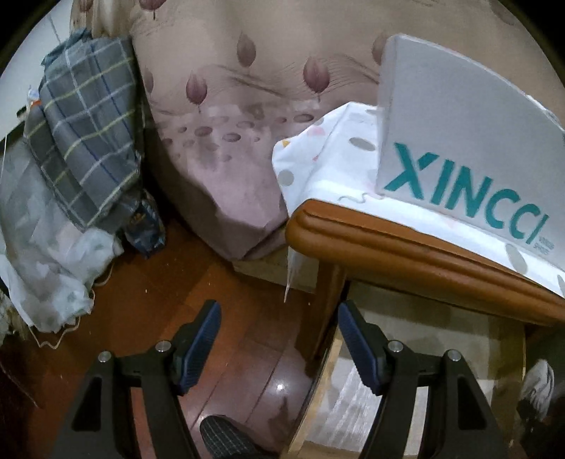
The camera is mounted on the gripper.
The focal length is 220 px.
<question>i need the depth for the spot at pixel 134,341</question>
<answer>Around 513 mm.</answer>
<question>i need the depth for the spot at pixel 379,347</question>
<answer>Around 71 mm.</answer>
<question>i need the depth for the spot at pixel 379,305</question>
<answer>Around 303 mm.</answer>
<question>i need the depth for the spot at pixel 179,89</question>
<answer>Around 385 mm.</answer>
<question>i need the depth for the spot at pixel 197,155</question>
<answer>Around 486 mm.</answer>
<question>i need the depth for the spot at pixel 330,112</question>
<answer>Around 366 mm.</answer>
